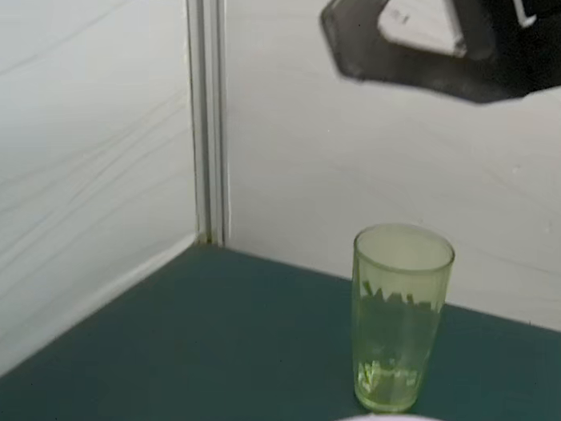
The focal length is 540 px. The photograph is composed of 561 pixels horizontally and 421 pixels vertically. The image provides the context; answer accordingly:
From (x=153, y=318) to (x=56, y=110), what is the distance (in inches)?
7.86

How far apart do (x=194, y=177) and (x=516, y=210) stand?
422 mm

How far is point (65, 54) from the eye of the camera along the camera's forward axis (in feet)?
1.826

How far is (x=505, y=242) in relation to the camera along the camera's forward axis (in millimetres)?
608

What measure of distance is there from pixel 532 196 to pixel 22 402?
529 mm

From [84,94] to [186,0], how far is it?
18.9 cm

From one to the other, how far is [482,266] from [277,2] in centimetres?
37.7

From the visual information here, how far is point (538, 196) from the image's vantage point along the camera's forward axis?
1.910 ft

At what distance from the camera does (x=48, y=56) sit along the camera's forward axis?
54.0cm

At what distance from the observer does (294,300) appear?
609mm

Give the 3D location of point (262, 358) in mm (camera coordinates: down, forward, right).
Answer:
(132, 513, -13)

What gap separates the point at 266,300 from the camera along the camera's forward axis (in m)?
0.607

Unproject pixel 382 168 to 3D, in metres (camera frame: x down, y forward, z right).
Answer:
(-0.047, 0.651, 0.128)

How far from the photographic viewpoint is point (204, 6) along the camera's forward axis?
678mm

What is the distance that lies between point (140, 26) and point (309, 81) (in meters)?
0.184

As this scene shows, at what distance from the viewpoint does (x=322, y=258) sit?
0.705m

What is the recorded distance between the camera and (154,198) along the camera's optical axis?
706 mm

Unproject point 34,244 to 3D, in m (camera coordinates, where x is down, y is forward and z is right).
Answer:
(0.034, 0.555, -0.217)
